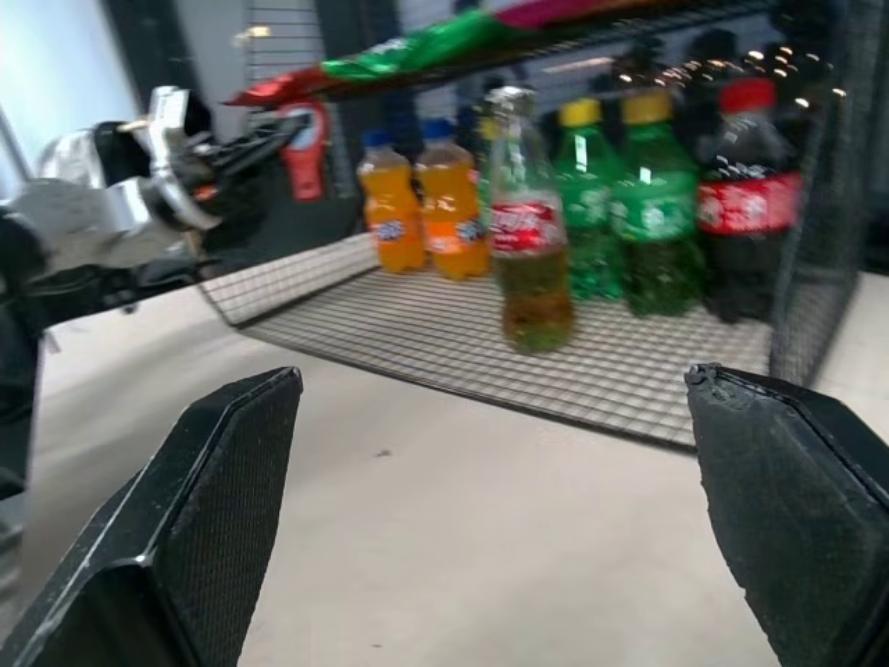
1. If the small red cap at (748,93) and the bottle at (529,242) exchange spots in this image, where does the small red cap at (748,93) sit relative to the bottle at (529,242), left or right?
left
2. Suppose the picture is reflected across a vertical line. Would the small red cap at (748,93) then sit to the left or right of the bottle at (529,242)?
left
3. If y counts upward from the bottom of the image, does max(y of the bottle at (529,242), y of the small red cap at (748,93)) equal the y of the bottle at (529,242)?
no
